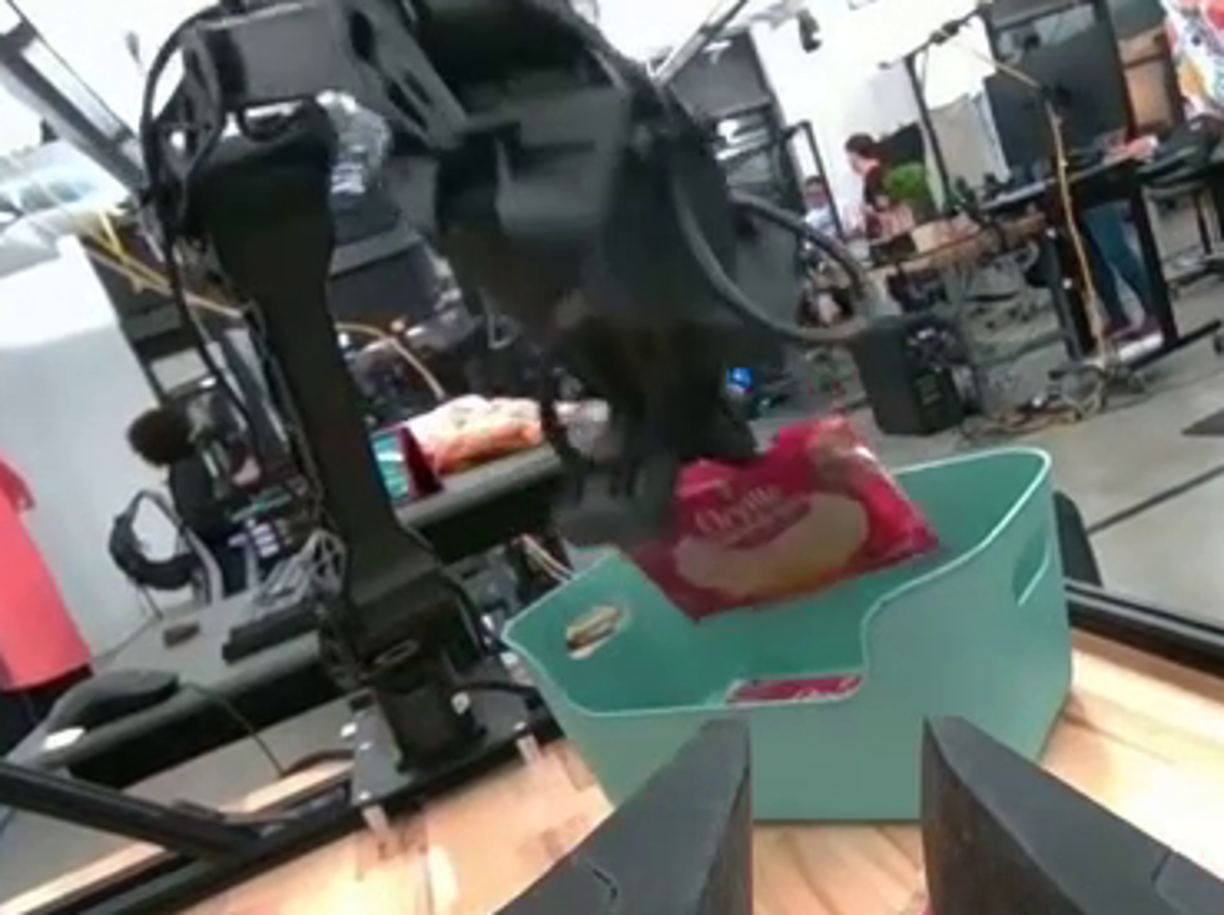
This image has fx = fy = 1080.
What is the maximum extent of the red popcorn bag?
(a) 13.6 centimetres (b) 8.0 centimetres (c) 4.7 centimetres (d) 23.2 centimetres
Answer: a
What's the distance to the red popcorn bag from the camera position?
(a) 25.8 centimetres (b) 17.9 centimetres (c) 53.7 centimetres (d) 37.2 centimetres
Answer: c
